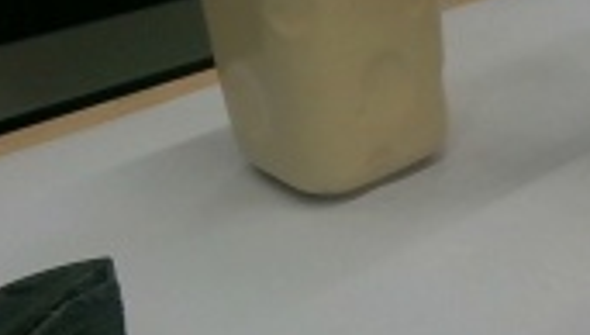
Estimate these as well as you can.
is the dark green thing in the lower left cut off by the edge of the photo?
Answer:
Yes, it runs out of frame at the lower left.
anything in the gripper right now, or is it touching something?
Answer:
No, I can't see the gripper holding or touching anything.
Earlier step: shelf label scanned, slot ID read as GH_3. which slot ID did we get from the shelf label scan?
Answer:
The shelf label scan gave slot ID GH_3.
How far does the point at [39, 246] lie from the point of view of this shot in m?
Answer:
About 0.341 m.
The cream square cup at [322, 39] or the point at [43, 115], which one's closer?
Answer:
The cream square cup at [322, 39] is the nearer one.
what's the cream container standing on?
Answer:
on a white surface
